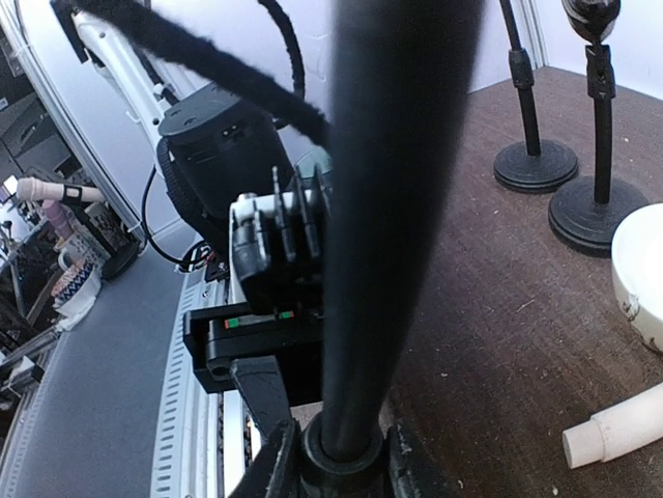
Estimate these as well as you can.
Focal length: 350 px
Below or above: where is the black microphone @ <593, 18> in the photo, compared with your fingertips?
Above.

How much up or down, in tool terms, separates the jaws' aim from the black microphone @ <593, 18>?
0.16 metres up.

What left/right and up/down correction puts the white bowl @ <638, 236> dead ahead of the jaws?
0.22 metres right, 0.02 metres up.

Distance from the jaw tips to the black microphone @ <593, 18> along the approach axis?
Around 0.14 metres.

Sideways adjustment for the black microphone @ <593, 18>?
0.17 metres right.

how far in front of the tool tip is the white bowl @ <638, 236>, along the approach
Around 0.12 metres.

